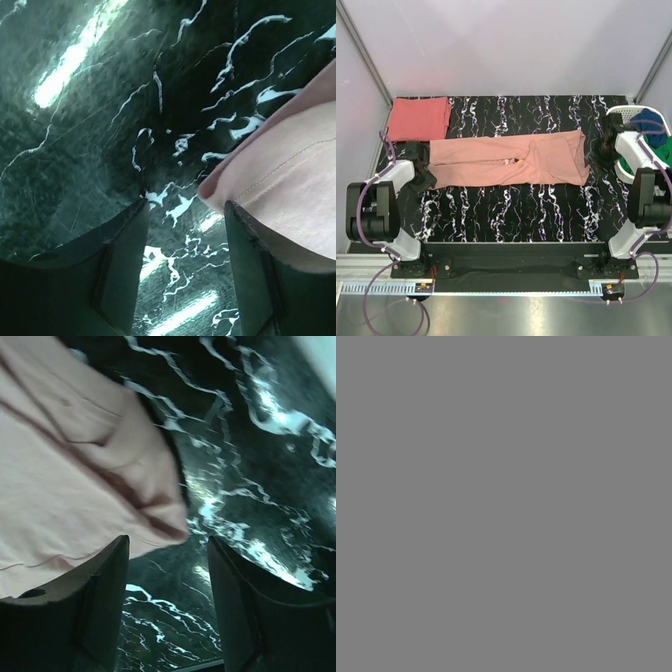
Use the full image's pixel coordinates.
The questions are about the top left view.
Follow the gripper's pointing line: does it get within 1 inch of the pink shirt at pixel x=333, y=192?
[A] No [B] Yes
[A] No
